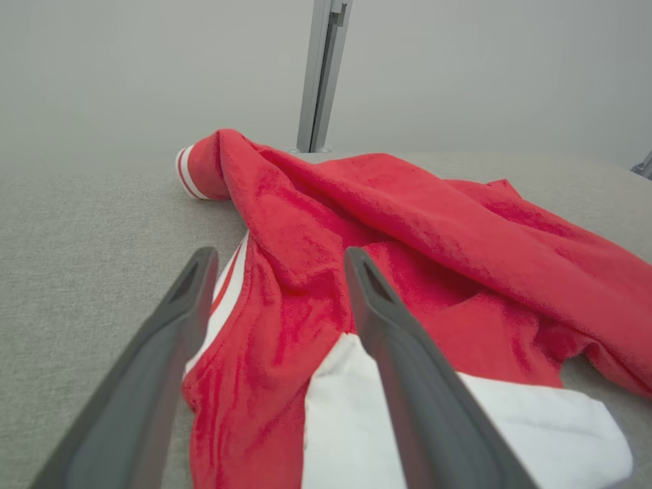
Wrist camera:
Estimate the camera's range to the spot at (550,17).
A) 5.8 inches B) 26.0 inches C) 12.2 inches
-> B) 26.0 inches
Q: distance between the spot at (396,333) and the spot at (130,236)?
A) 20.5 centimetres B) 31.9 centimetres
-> A) 20.5 centimetres
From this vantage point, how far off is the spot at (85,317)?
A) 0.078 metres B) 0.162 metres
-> B) 0.162 metres
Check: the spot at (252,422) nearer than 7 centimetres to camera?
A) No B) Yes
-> A) No
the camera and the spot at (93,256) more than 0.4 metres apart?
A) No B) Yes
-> A) No
